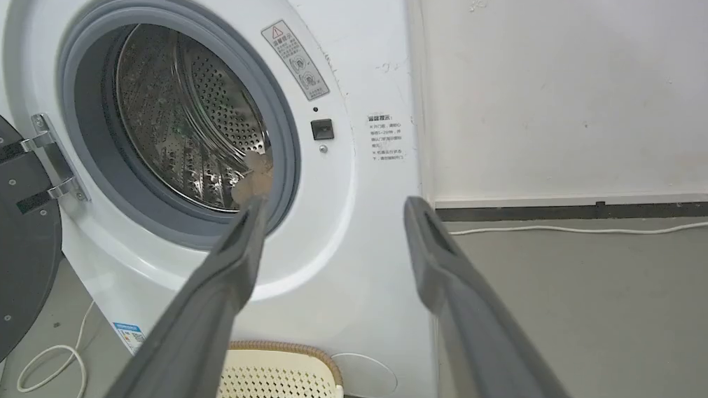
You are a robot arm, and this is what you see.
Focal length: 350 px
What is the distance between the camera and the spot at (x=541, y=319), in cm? 68.3 cm.
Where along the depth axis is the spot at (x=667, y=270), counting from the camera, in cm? 73.1 cm.
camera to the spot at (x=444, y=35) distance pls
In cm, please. 75.0 cm.
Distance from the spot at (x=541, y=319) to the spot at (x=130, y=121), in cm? 81.0 cm.
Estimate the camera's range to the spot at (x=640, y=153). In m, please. 0.796 m.
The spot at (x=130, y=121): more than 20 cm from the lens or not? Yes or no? Yes.
